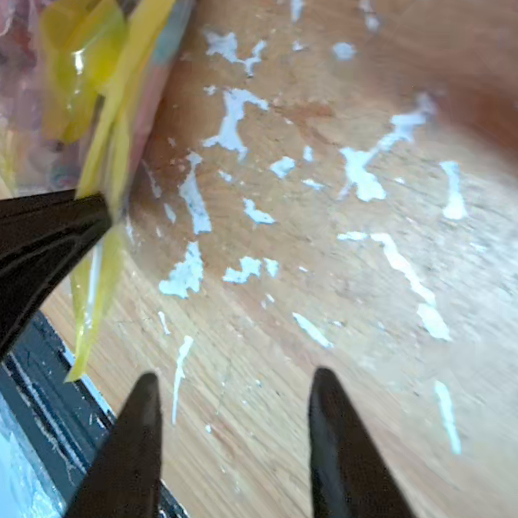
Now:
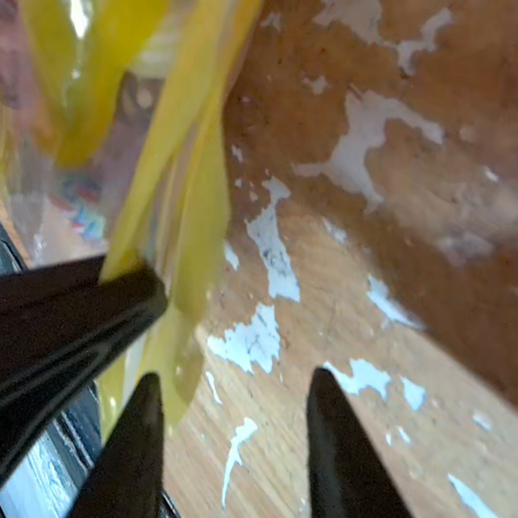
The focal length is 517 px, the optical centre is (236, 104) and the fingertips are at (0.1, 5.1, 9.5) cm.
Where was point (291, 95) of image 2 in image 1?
[198, 98]
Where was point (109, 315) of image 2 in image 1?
[81, 215]
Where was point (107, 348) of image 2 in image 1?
[80, 242]
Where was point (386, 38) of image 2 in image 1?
[239, 58]
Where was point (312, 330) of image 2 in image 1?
[219, 248]
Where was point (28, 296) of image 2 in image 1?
[38, 204]
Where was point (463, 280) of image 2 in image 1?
[285, 185]
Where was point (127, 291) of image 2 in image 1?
[90, 204]
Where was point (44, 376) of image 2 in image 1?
[48, 246]
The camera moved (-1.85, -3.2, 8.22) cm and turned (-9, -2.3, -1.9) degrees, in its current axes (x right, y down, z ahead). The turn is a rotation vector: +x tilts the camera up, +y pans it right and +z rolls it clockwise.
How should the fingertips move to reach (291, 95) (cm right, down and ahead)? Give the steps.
Match in image 1: (198, 98)
Lens distortion: small
Corrected for the turn = (198, 98) rotated by (9, 2.3, 1.9) degrees = (220, 15)
Disparity in y = 15 - 95 = -80 px
Pixels from centre = 15 - 104 = -89 px
Depth = (focal length * move down - pixels from centre * move ahead) / disparity = (517 * (-3.2) - (-89) * 8.22) / (-80) = (-1654.4 - (-731.58)) / (-80) = -922.82 / (-80) = 11.5 cm
Right of the camera = (x - centre x) * depth / focal length = (291 - 236) * 11.5 / 517 = 1.2 cm
Down from the camera = (y - centre y) * depth / focal length = (95 - 104) * 11.5 / 517 = -0.2 cm
Offset = (right, down, depth) - fingertips = (1.2, -0.2, 11.5) - (0.1, 5.1, 9.5) = (1.1, -5.3, 2.0) cm
Between the fingers? no
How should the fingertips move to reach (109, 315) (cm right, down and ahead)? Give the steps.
Match in image 1: (81, 215)
Lens distortion: small
Corrected for the turn = (81, 215) rotated by (9, 2.3, 1.9) degrees = (104, 127)
Disparity in y = 127 - 315 = -188 px
Pixels from centre = 127 - 104 = 23 px
Depth = (focal length * move down - pixels from centre * move ahead) / disparity = (517 * (-3.2) - 23 * 8.22) / (-188) = (-1654.4 - 189.06) / (-188) = -1843.46 / (-188) = 9.8 cm
Right of the camera: about -2.4 cm
Down from the camera: about 3.7 cm
Offset = (right, down, depth) - fingertips = (-2.4, 3.7, 9.8) - (0.1, 5.1, 9.5) = (-2.5, -1.4, 0.3) cm
Between the fingers? maybe
